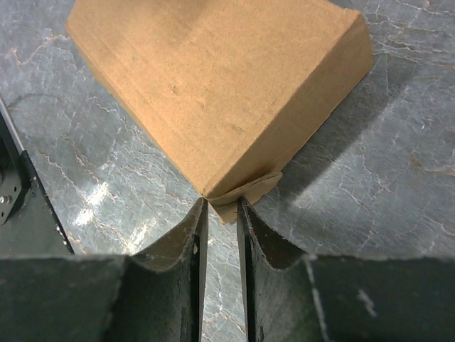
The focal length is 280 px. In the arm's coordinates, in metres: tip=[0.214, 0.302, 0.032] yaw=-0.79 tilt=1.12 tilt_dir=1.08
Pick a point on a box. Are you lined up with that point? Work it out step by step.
Box: pixel (229, 83)
Going straight down, the gripper lands at: (242, 206)
Error right in the picture ≈ 0.025 m (as if seen from straight overhead; perspective puts the point's pixel left of the landing spot)
Error up in the picture ≈ 0.050 m
Picture right, in the arm's axes = (cos(yaw), sin(yaw)) = (cos(-0.79), sin(-0.79)) = (0.704, -0.710)
Picture up, in the arm's axes = (-sin(yaw), cos(yaw)) = (0.710, 0.704)
Move = error right · picture right + error up · picture up = 0.025 · (0.704, -0.710) + 0.050 · (0.710, 0.704) = (0.053, 0.017) m
Target = tip + move = (0.214, 0.302) + (0.053, 0.017) = (0.267, 0.319) m
Length of the move = √(0.053² + 0.017²) = 0.056 m
Lined up (within 0.02 m)? 0.056 ≥ 0.02, so no
